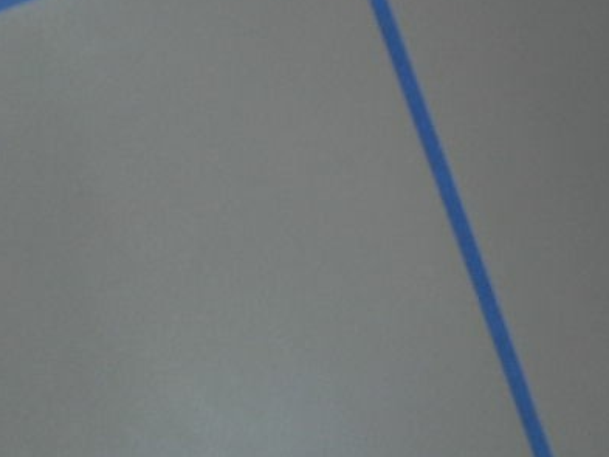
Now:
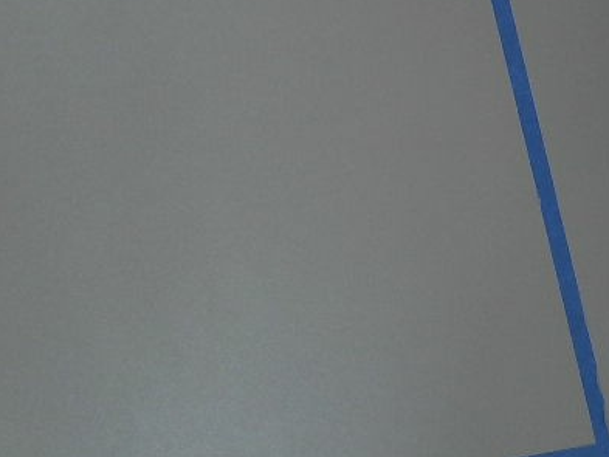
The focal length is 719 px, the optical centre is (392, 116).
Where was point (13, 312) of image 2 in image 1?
out of view
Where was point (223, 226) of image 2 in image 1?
[193, 290]
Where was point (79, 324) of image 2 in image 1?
[56, 395]
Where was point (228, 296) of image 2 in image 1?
[202, 359]
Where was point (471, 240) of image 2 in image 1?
[441, 289]
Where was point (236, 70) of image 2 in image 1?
[194, 132]
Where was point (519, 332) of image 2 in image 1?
[495, 377]
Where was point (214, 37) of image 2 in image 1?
[170, 101]
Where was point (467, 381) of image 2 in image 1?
[446, 430]
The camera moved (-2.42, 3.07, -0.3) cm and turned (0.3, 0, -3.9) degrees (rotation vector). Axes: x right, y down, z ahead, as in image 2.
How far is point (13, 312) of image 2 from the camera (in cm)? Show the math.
Match in image 1: out of view, so can't triangulate
Depth by eye ~ 43.5 cm
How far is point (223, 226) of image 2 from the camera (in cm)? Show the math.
Match in image 1: (193, 290)
Lens distortion: small
With the camera's turn undone = (193, 290) rotated by (-0.3, 0, 3.9) degrees = (181, 280)
Disparity in y = 280 - 226 = 54 px
Pixels from centre = 280 - 116 = 164 px
Depth = (focal length * move down - pixels from centre * move ahead) / disparity = (719 * 3.07 - 164 * (-0.3)) / 54 = (2207.33 - (-49.2)) / 54 = 2256.53 / 54 = 41.8 cm
